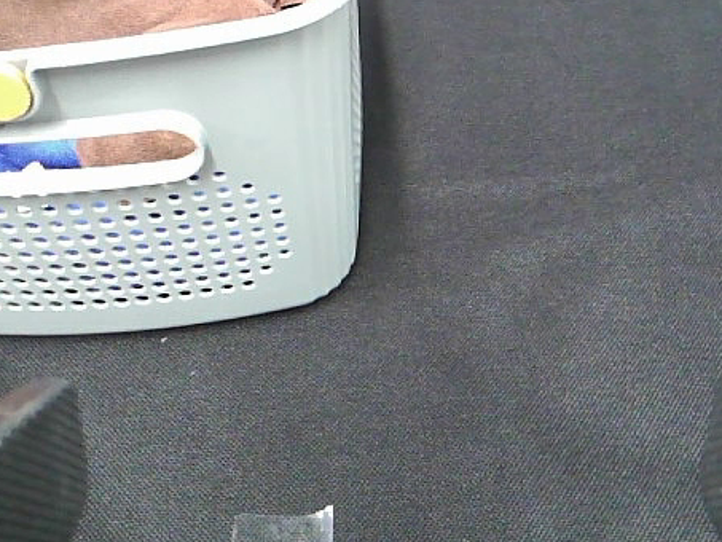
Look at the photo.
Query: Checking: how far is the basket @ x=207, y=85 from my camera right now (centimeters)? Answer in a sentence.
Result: Seen from the camera, the basket @ x=207, y=85 lies at a depth of 28.3 centimetres.
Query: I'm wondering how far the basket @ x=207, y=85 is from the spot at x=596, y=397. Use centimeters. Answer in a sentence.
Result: The actual distance between the spot at x=596, y=397 and the basket @ x=207, y=85 is close to 24.0 centimetres.
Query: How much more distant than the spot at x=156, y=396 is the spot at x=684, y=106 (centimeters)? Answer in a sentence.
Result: The distance from the camera to the spot at x=684, y=106 minus the distance to the spot at x=156, y=396 comes out to 11.5 centimetres.
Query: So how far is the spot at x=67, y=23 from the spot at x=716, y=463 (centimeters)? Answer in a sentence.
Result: In the real scene, the spot at x=67, y=23 and the spot at x=716, y=463 are separated by 45.6 centimetres, point to point.
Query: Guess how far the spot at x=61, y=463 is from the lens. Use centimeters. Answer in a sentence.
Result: Seen from the camera, the spot at x=61, y=463 lies at a depth of 11.5 centimetres.
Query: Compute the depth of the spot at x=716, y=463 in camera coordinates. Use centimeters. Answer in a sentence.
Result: The image puts the spot at x=716, y=463 at a depth of 11.9 centimetres.
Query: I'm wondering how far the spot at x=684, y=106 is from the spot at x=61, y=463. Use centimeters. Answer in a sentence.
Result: distance from the spot at x=61, y=463 to the spot at x=684, y=106 is roughly 49.6 centimetres
